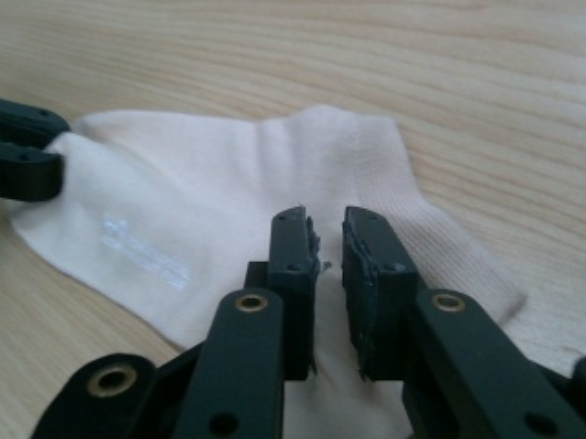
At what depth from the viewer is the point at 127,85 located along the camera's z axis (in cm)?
19.3

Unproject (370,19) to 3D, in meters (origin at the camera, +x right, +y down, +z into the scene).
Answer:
(0.032, -0.083, 0.164)

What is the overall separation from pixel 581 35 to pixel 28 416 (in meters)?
0.216

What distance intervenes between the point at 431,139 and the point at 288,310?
82mm

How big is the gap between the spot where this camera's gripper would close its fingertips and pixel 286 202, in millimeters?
17

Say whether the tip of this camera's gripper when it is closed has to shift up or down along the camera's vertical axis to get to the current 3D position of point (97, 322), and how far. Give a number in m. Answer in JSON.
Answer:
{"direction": "down", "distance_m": 0.026}

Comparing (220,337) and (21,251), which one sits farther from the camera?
(21,251)

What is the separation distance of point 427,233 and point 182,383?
0.066 metres

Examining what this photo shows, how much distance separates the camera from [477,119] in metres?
0.127

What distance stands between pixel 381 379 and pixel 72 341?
107 millimetres

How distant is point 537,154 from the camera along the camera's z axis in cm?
11.5

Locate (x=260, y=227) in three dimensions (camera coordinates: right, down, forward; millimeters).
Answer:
(-9, 2, 110)

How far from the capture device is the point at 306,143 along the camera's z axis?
126mm

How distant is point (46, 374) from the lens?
0.420 feet

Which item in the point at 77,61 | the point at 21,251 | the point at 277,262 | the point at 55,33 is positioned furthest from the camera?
the point at 55,33

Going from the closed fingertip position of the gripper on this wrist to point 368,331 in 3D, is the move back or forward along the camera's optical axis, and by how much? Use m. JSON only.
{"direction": "back", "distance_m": 0.037}

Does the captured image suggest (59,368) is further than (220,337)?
Yes

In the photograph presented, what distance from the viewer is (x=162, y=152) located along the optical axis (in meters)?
0.154

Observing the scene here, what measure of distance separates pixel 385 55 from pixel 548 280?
99 mm

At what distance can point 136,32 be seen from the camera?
214 millimetres

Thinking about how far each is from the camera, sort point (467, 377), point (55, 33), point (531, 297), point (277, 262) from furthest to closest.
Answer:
point (55, 33) → point (531, 297) → point (277, 262) → point (467, 377)

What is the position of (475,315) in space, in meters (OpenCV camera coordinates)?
(0.030, 0.016, 0.066)

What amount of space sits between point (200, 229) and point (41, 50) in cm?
20.2

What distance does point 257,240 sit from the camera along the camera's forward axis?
4.21 inches

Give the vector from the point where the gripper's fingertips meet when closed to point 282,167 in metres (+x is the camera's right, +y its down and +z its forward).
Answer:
(-0.012, -0.025, 0.011)

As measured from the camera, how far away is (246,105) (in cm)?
16.1

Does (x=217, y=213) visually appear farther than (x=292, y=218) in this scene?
Yes
